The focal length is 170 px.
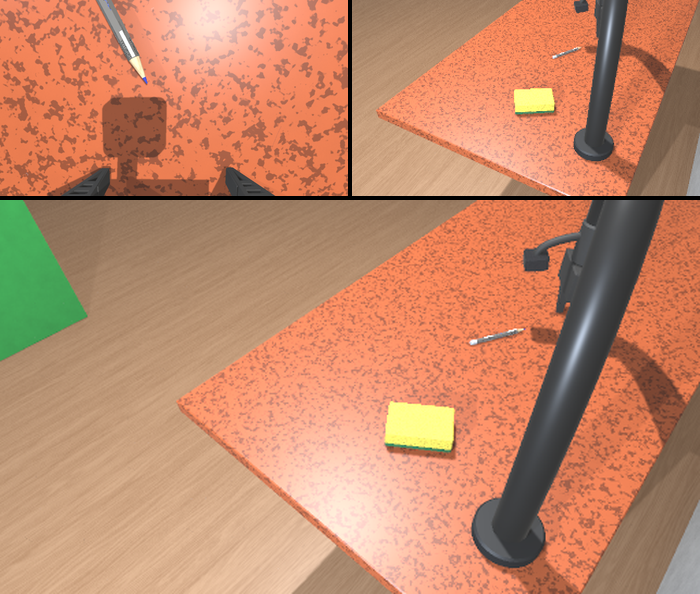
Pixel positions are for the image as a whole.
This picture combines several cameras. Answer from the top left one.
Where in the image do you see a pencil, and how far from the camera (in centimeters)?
[118, 28], 11.0 centimeters

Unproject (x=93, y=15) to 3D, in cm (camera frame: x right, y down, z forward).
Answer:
(-5.6, -5.7, 11.7)

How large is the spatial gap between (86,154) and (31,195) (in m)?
0.06

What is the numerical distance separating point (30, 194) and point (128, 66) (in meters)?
0.13

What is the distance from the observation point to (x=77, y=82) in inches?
4.90

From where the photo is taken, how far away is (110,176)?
137 mm

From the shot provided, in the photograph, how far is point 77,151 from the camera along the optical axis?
0.13 m

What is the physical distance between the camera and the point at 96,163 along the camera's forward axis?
0.14 m

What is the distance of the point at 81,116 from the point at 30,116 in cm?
3.9

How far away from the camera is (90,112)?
5.04 inches

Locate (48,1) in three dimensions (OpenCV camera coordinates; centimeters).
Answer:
(-8.6, -6.6, 11.5)

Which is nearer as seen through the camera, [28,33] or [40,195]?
[28,33]

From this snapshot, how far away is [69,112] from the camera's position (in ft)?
0.42

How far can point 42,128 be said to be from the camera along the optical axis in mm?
130

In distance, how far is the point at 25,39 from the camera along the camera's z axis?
0.392ft

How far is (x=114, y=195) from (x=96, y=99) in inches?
3.11
